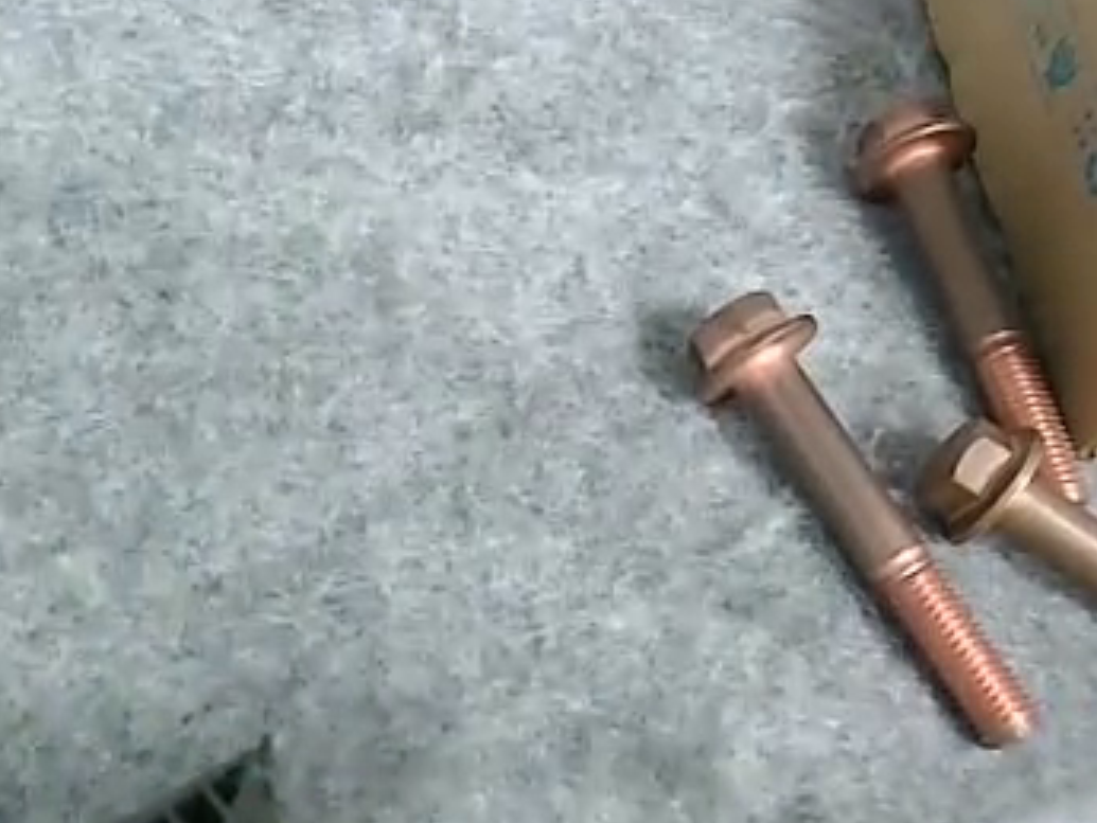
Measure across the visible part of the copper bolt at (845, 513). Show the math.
Physical size ~ 6.4 cm
Edge pixels: (728, 307), (954, 705)
Size in pixels = sqrt((954 - 728)**2 + (705 - 307)**2) = 458 px
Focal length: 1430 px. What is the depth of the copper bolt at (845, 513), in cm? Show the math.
Distance = focal length * physical size / size in pixels = 1430 * 6.4 / 458 = 20.0 cm
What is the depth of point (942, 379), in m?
0.226
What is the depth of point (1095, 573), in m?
0.205
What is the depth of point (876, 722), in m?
0.194
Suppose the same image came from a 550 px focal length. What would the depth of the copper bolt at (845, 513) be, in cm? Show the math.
Distance = focal length * physical size / size in pixels = 550 * 6.4 / 458 = 7.7 cm
